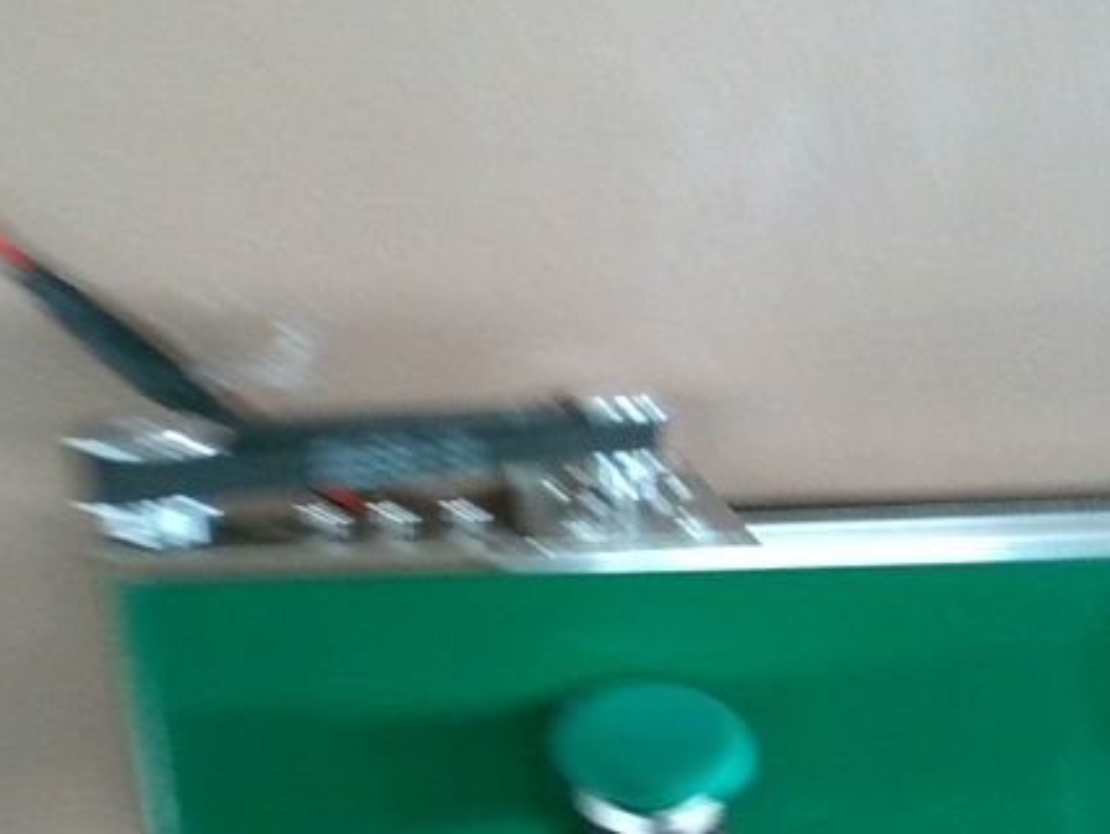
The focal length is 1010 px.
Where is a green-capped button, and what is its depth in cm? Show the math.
Position in the image: (644, 744)
Endpoints: (551, 746), (754, 746)
Apparent size = 754 - 551 = 203 px
True size ≈ 4.4 cm
Distance = focal length · true size / apparent size = 1010 · 4.4 / 203 = 21.9 cm
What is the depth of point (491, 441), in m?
0.221
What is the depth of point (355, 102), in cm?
24.0
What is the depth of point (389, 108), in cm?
24.1
